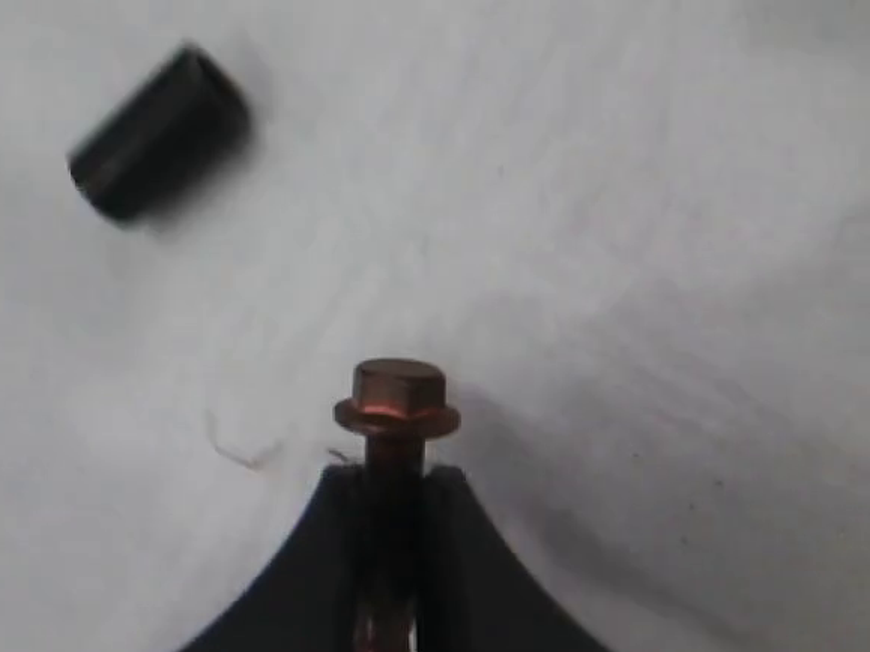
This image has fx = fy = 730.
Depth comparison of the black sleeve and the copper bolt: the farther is the black sleeve.
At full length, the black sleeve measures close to 3.6 cm.
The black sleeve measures 2.3 cm across.
